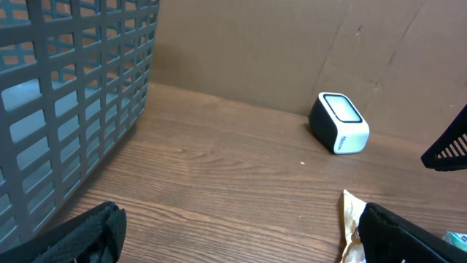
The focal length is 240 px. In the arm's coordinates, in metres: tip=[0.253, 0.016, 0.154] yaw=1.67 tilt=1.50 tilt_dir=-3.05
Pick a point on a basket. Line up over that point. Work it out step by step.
Basket: pixel (76, 44)
Going straight down, the gripper lands: below the image
Error right in the image ≈ -0.127 m
Error up in the image ≈ 0.121 m
Image right, in the arm's axes = (cos(yaw), sin(yaw)) = (cos(1.67), sin(1.67)) = (-0.099, 0.995)
Image up, in the arm's axes = (-sin(yaw), cos(yaw)) = (-0.995, -0.099)
Move = error right × image right + error up × image up = -0.127 × (-0.099, 0.995) + 0.121 × (-0.995, -0.099) = (-0.108, -0.138) m
Goal = tip + move = (0.253, 0.016) + (-0.108, -0.138) = (0.145, -0.122) m
Length of the move = √((-0.108)² + (-0.138)²) = 0.175 m
Lined up before the move (within 0.02 m)? 0.175 ≥ 0.02, so no
